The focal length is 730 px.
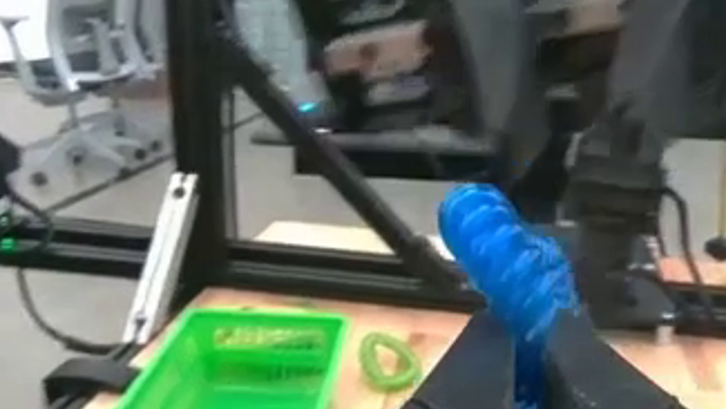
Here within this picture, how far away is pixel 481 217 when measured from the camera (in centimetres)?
10.1

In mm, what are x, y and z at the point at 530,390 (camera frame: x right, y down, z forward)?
(21, 23, 89)

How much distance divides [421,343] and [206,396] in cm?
17.3

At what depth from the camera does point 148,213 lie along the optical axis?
129.31 inches

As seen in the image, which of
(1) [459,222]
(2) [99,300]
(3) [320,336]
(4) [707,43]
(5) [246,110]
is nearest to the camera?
(1) [459,222]

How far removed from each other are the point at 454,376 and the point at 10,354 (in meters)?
2.377

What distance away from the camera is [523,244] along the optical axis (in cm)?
9.9

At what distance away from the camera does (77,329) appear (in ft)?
7.585

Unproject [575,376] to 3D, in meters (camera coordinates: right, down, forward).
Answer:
(0.024, 0.019, 0.078)

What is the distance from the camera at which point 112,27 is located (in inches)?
145.69

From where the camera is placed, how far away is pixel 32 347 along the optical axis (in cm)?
223.5

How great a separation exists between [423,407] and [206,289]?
629mm

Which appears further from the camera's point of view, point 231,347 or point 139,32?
point 139,32

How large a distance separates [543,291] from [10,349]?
2.397 m

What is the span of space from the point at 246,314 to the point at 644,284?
0.350 meters

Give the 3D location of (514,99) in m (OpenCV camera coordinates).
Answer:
(0.034, -0.023, 0.159)

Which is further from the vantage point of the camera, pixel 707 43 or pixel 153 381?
pixel 153 381

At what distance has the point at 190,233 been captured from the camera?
0.663 m

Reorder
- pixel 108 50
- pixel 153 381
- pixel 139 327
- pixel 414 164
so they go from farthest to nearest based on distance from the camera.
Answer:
pixel 108 50
pixel 414 164
pixel 139 327
pixel 153 381

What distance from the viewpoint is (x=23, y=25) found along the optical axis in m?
3.610

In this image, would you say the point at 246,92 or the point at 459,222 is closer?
the point at 459,222

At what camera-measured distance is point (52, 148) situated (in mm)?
3774
